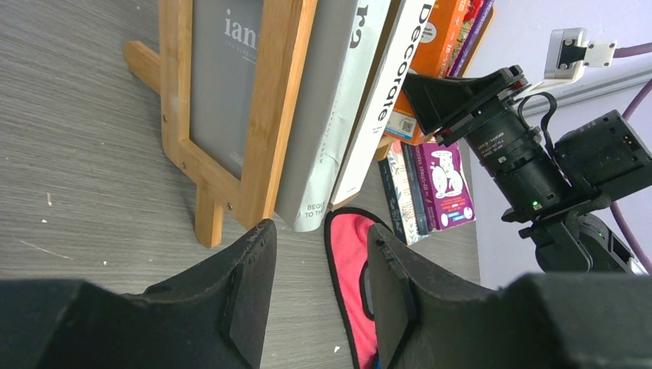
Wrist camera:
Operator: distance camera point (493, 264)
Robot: 825 mm
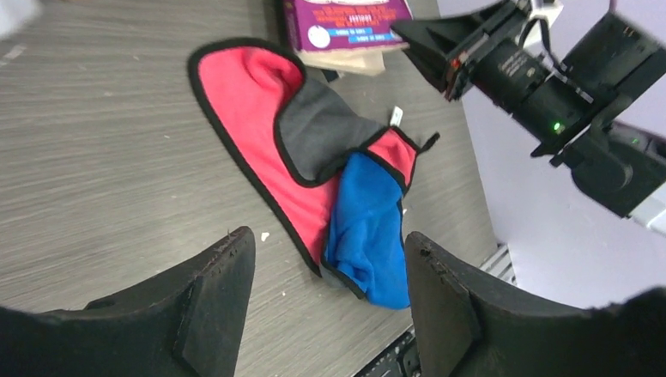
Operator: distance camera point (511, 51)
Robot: 362 mm
